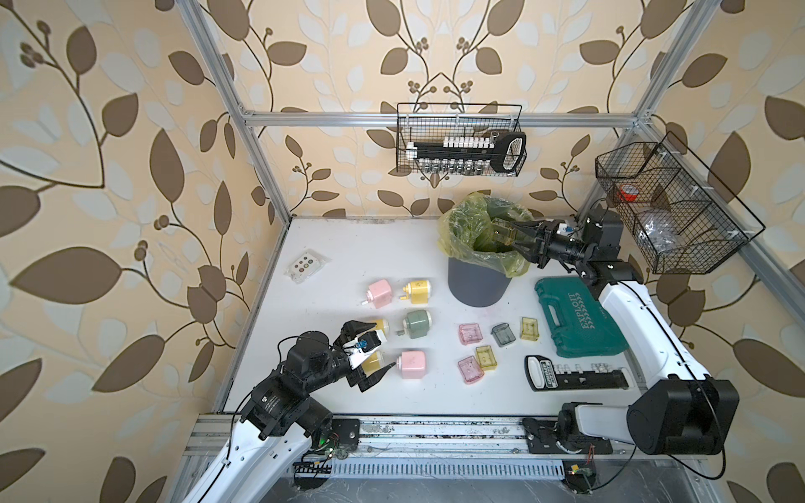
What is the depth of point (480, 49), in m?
0.80
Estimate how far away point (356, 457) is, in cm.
72.7
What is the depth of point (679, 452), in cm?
41.9
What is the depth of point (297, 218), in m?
1.25
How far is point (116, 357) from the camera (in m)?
0.57
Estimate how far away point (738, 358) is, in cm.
66.3
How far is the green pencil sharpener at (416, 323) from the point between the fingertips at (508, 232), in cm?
35.3
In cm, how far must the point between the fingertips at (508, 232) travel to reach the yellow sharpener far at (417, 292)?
34.1
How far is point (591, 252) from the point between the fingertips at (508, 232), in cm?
19.3
